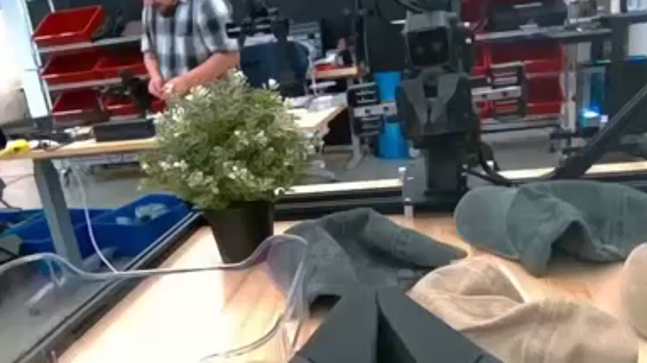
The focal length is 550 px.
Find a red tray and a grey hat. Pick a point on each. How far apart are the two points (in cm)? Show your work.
Red tray: at (68, 27), depth: about 495.1 cm
Grey hat: at (554, 220), depth: about 54.6 cm
Gap in the image plane: about 311.7 cm
Depth gap = 495.1 - 54.6 = 440.5 cm
Total distance = sqrt(gap in the image plane^2 + depth gap^2) = sqrt(311.7^2 + 440.5^2) = 539.6 cm
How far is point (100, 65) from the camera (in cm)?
495.1
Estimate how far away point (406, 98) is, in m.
0.573
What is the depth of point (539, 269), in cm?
54.7
